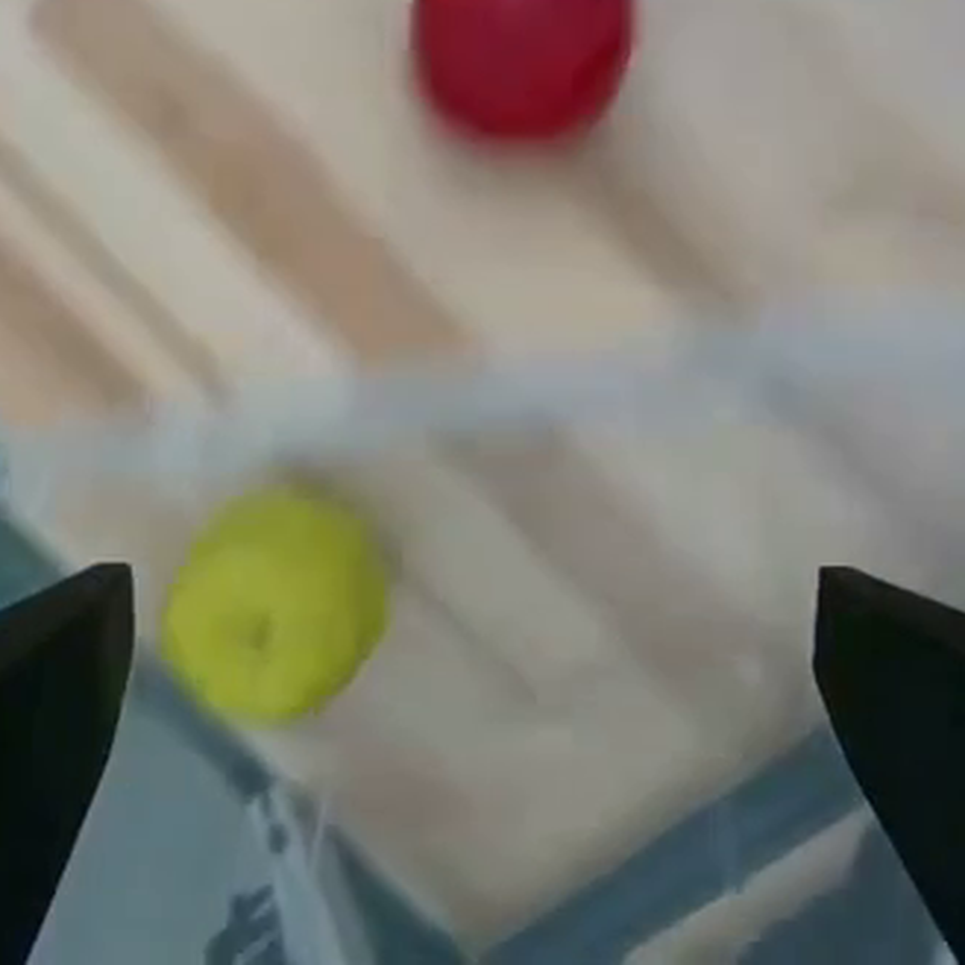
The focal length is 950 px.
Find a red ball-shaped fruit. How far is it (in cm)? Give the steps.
Position in the image: (523, 19)
Edge pixels: (412, 30), (635, 30)
Apparent size = 635 - 412 = 223 px
True size: about 5.8 cm
Distance from the camera = focal length * true size / apparent size = 950 * 5.8 / 223 = 24.7 cm
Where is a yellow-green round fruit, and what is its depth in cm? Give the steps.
Position in the image: (277, 599)
Edge pixels: (189, 691), (362, 519)
Apparent size = sqrt((362 - 189)^2 + (691 - 519)^2) = 244 px
True size: about 7.6 cm
Distance from the camera = focal length * true size / apparent size = 950 * 7.6 / 244 = 29.6 cm
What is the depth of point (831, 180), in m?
0.287
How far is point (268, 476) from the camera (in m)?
0.346
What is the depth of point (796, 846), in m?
0.346
